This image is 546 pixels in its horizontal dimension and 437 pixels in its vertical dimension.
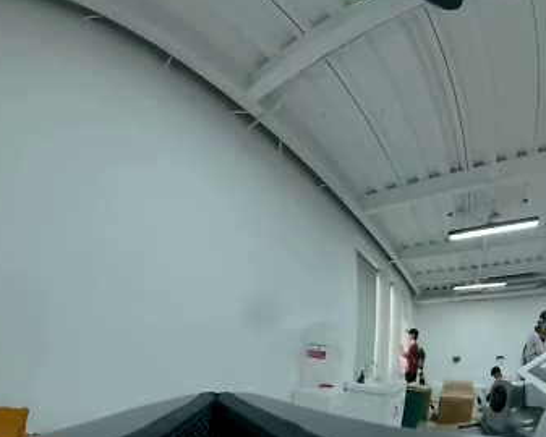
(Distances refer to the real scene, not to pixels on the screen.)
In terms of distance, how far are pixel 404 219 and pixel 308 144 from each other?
221.1cm

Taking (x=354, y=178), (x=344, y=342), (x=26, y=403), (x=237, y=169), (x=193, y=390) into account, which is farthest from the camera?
(x=354, y=178)

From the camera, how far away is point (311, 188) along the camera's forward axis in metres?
2.56

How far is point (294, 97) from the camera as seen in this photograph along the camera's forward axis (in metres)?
1.97

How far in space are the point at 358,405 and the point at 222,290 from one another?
2084 mm

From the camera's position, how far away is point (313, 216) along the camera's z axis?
2.42 metres

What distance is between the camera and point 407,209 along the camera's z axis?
11.168 ft

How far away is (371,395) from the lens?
6.773ft

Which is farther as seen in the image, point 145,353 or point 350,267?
point 350,267

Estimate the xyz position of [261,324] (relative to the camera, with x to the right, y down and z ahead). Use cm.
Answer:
(-5.3, 66.0, 144.7)

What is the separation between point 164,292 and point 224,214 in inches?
24.16

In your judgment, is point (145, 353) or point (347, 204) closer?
point (145, 353)

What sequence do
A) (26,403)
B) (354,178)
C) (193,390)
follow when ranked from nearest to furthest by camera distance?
(26,403), (193,390), (354,178)

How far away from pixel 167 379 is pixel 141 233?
0.68m

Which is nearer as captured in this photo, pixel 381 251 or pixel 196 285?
pixel 196 285

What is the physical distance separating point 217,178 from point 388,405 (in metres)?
2.57

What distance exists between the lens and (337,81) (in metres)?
1.83

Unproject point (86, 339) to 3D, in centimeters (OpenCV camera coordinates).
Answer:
(-67.7, 42.6, 65.3)

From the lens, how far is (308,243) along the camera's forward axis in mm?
2204

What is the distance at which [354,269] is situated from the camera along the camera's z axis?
9.912ft

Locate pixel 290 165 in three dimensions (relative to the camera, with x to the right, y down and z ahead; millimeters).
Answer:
(167, -482, 2330)

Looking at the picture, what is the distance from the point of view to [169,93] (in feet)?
4.54

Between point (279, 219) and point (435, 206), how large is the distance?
2548mm
